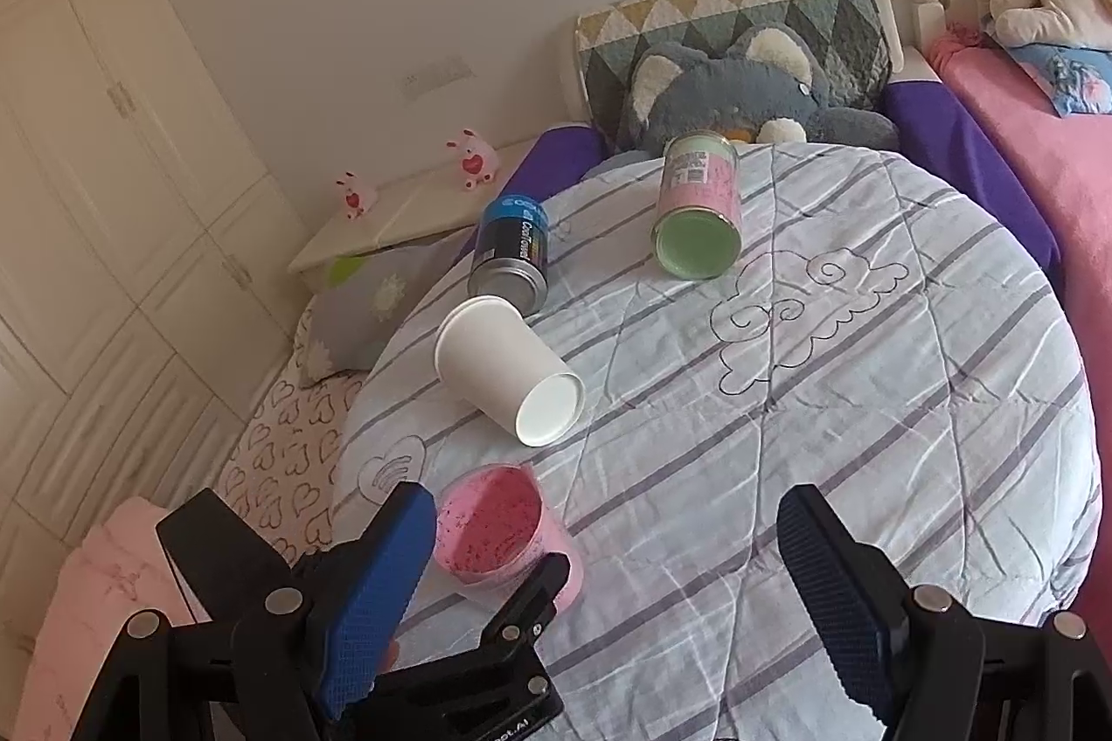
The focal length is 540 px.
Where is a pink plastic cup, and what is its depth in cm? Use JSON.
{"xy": [499, 524], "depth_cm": 23.8}
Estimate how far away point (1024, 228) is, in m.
0.492
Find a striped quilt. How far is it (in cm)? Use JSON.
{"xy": [883, 350], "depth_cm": 29.1}
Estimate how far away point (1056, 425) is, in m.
0.211
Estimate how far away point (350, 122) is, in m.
1.534
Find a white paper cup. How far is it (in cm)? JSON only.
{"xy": [489, 355], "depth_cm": 32.8}
